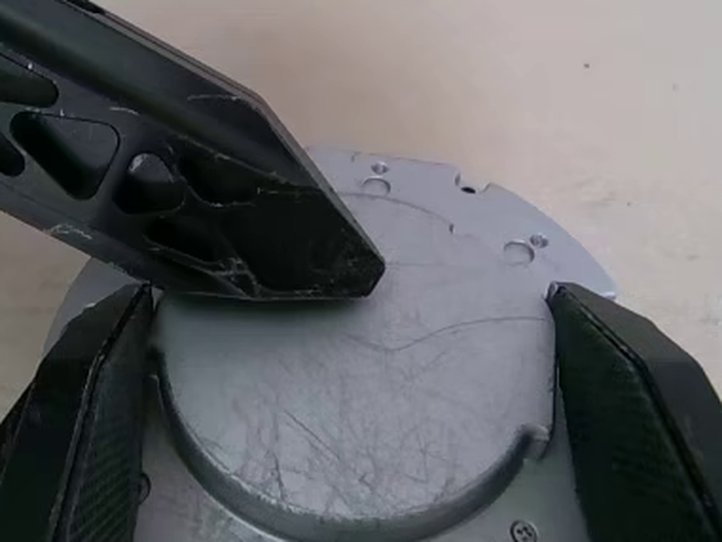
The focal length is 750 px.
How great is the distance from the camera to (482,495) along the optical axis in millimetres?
92

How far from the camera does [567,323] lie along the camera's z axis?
0.103m

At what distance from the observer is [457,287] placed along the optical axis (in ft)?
0.355

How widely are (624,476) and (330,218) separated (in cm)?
4.4

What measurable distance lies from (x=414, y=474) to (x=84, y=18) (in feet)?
0.214

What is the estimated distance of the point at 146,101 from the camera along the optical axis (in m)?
0.085

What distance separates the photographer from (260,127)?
0.092m

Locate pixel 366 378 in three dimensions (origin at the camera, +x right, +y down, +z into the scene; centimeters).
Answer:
(0.1, 1.4, 9.8)

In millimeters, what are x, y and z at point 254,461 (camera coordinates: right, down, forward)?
(-13, 22, 90)

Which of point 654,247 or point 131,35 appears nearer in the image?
point 131,35

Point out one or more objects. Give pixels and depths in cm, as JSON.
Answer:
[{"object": "motor housing", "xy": [355, 487], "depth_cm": 8.9}]

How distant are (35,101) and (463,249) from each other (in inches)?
2.48

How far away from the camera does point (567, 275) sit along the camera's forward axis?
0.114m

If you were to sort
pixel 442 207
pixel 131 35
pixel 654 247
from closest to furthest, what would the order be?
pixel 131 35, pixel 442 207, pixel 654 247

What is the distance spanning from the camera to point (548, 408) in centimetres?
9.8

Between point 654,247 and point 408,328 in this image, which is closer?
point 408,328

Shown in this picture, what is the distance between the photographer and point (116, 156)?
0.086m

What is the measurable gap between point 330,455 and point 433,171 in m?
0.053
